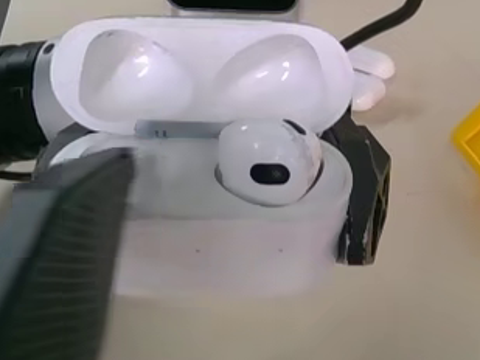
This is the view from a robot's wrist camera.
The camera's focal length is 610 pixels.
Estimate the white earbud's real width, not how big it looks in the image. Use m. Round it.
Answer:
Around 0.02 m across.
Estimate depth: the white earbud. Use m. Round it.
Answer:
The depth is 0.13 m.
